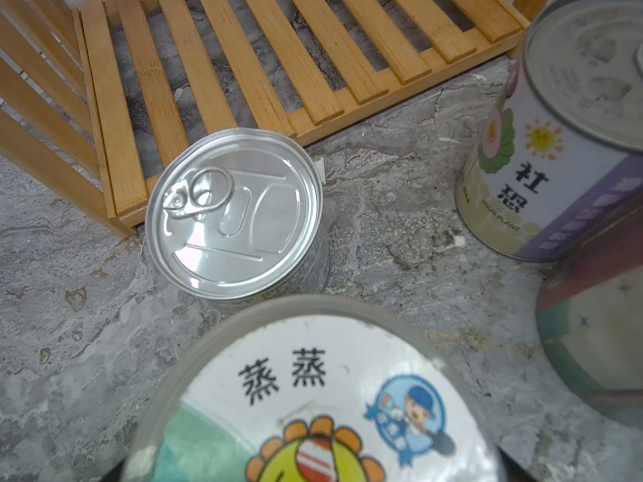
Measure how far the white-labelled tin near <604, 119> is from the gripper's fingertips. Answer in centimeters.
Close to 13.1 centimeters.
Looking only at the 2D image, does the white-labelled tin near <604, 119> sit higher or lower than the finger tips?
In the 2D image, the white-labelled tin near <604, 119> appears higher than the finger tips.
